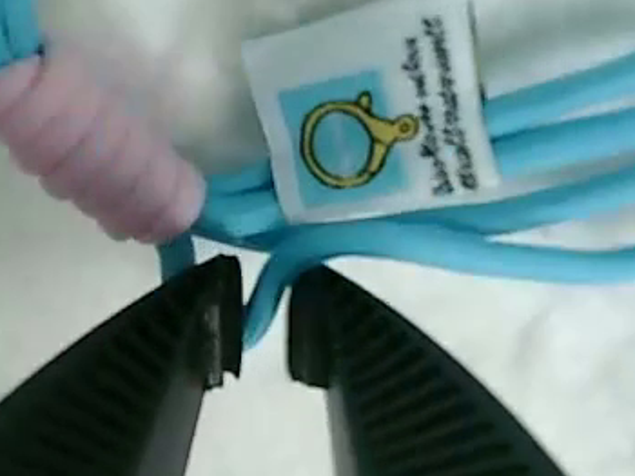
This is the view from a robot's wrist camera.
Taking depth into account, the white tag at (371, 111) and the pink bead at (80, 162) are 5 cm apart.
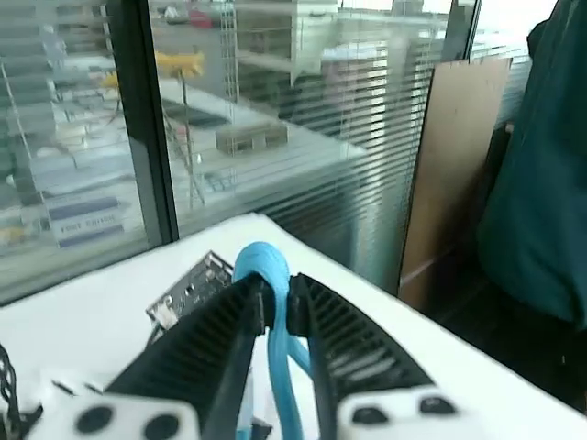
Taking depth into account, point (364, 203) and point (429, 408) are 101 cm apart.
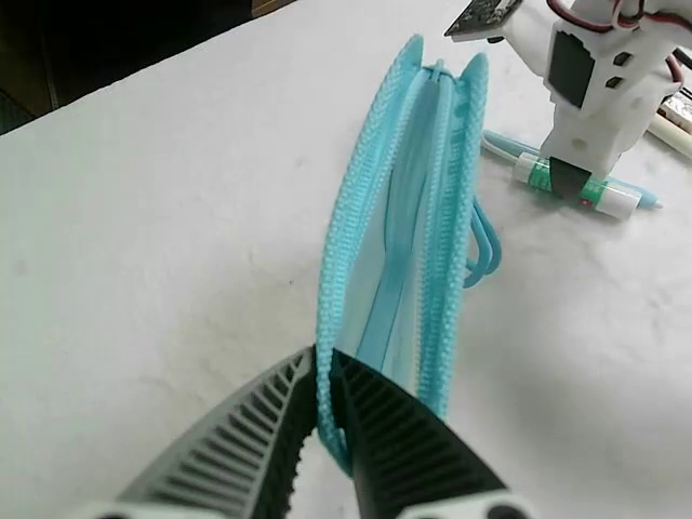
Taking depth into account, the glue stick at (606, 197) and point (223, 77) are 27 cm apart.
